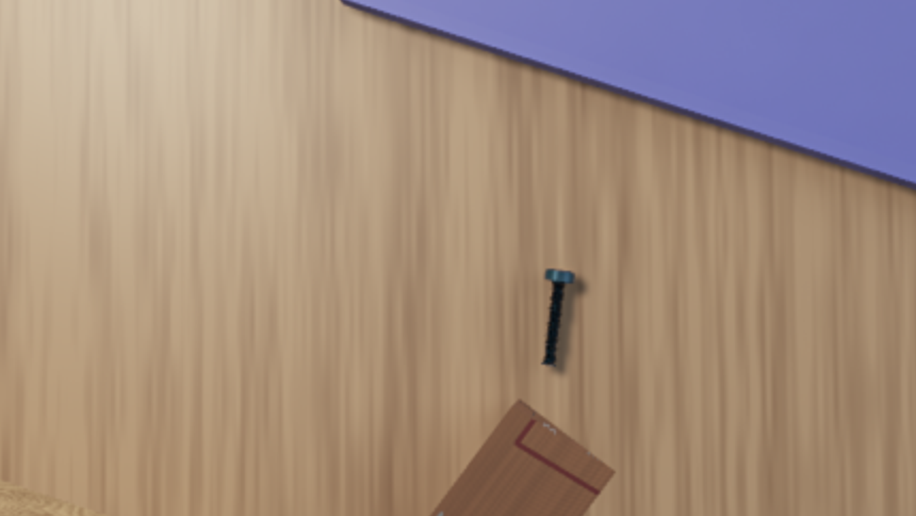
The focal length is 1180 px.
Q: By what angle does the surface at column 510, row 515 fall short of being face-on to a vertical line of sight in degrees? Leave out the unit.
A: 42
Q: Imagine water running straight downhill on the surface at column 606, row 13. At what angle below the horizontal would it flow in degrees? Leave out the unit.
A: 0
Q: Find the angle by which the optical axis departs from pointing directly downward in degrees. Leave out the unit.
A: 7
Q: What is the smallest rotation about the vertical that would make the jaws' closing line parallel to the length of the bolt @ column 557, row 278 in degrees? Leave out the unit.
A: 82
